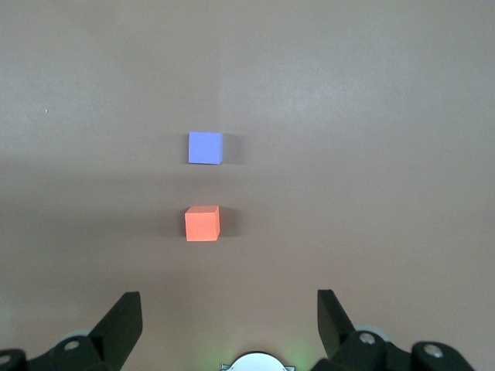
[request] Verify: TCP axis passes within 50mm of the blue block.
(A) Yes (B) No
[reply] B
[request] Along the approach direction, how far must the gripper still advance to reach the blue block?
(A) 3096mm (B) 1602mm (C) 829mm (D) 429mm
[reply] D
